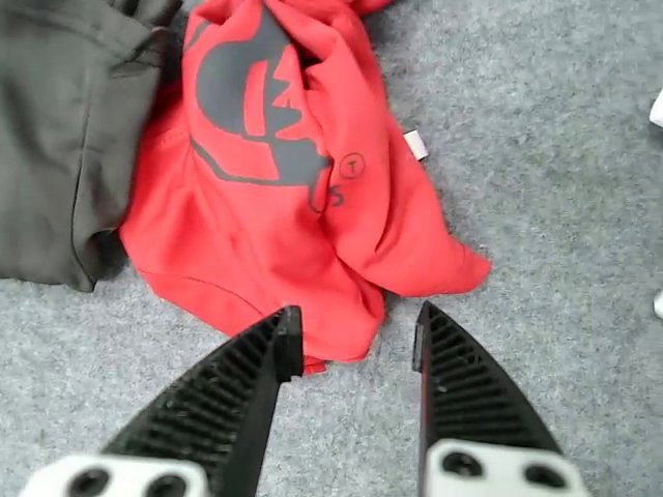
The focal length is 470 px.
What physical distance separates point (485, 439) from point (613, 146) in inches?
7.65

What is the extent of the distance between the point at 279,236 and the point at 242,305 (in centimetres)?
6.6

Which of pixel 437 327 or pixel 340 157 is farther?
pixel 340 157

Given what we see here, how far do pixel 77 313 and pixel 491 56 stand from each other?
10.38 inches

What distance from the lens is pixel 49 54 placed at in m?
0.220

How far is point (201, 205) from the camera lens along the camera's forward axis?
236 mm

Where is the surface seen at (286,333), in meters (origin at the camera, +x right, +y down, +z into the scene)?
(-0.008, 0.023, 0.119)

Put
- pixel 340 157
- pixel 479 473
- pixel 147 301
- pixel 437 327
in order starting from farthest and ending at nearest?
pixel 147 301 → pixel 340 157 → pixel 437 327 → pixel 479 473

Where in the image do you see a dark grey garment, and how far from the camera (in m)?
(62,135), 0.227 m

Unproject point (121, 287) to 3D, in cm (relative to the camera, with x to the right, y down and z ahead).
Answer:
(-11.2, 2.5, 26.9)

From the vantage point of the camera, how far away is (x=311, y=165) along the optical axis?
0.625 feet

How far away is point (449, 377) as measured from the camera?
9.8cm

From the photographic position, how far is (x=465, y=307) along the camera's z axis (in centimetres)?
24.7

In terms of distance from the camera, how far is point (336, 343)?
0.732 ft

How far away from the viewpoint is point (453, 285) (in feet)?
0.757

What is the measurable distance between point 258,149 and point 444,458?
0.485ft

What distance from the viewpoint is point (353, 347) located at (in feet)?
0.730
